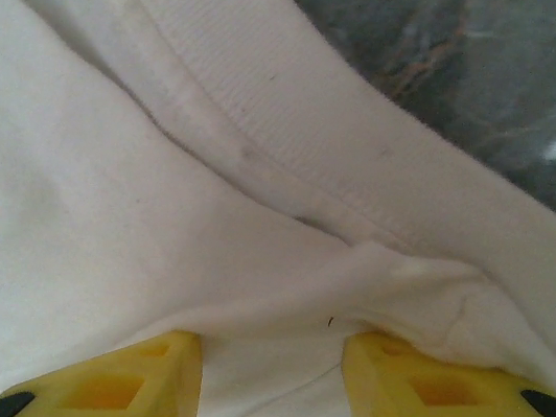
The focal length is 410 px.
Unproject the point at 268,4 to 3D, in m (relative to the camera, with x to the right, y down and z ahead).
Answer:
(-0.002, -0.036, 0.070)

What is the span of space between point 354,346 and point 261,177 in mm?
40

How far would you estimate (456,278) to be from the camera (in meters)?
0.08

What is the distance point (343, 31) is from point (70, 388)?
7.5cm

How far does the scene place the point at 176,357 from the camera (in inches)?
3.03

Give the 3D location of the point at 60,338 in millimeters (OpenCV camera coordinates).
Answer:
(-58, 35, 109)

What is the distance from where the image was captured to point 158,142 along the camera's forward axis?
0.09 metres

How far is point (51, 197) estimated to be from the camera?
0.10m

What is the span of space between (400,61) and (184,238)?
0.06 metres

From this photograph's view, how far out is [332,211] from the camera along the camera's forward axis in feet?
0.28

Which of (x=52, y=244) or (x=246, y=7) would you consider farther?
(x=52, y=244)

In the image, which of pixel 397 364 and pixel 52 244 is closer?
pixel 397 364

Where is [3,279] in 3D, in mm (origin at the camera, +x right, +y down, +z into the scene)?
(-72, 19, 106)

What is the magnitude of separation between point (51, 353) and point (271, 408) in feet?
0.20

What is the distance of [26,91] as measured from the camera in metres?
0.09

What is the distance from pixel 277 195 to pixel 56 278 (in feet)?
0.21

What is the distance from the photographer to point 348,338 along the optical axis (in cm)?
9.1

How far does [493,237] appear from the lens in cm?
7.7

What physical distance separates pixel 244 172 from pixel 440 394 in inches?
2.20

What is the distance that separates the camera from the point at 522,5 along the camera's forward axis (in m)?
0.06

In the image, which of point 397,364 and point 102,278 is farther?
point 102,278
